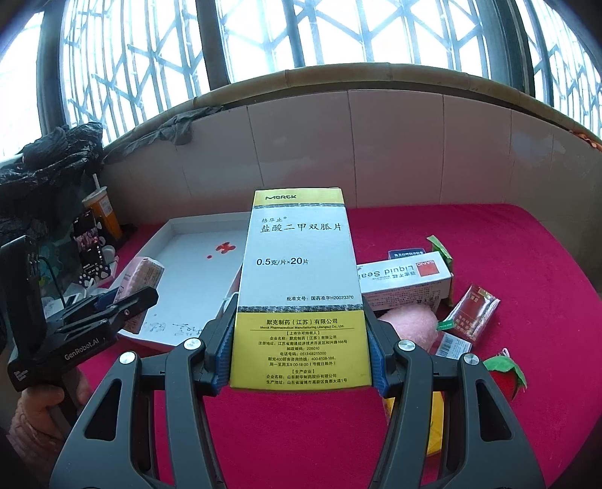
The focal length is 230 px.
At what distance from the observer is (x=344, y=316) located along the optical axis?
0.093 metres

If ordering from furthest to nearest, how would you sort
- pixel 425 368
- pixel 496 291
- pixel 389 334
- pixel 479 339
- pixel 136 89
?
pixel 136 89 > pixel 496 291 > pixel 479 339 > pixel 389 334 > pixel 425 368

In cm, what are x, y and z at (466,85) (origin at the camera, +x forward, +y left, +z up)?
(30.5, -36.3, 35.0)

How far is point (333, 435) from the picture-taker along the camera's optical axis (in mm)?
156

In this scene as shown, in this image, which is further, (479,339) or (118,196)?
(118,196)

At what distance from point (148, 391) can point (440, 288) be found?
0.224 m

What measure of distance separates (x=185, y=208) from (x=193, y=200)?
0.038m

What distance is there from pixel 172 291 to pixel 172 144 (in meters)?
0.339

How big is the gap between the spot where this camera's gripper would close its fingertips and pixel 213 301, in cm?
23.0

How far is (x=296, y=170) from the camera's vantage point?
45.3 centimetres

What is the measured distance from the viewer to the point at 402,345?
7.4cm

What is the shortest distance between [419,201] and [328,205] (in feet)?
1.319

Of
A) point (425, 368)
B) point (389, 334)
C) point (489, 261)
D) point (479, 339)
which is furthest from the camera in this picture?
point (489, 261)

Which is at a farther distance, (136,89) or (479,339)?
(136,89)

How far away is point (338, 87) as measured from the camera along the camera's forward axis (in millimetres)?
372

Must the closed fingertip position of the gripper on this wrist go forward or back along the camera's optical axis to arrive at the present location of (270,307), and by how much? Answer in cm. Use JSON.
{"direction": "back", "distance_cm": 3.3}

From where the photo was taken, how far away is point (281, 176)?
0.465 m

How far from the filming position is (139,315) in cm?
16.8

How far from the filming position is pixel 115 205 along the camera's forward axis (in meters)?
0.570

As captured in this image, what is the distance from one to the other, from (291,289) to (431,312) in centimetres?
15.6

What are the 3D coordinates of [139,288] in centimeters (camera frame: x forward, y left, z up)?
(17.5, 14.6, -3.8)

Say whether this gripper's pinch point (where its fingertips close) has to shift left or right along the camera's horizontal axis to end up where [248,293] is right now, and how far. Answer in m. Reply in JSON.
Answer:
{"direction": "left", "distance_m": 0.023}

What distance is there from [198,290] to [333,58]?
63.9 centimetres

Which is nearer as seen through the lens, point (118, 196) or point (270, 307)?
point (270, 307)

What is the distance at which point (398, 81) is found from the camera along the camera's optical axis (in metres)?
0.348

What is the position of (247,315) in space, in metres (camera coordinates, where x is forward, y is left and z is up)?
(0.094, 0.022, -0.029)

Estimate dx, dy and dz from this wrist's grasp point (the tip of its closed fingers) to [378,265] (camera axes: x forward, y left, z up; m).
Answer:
(0.093, -0.079, 0.019)
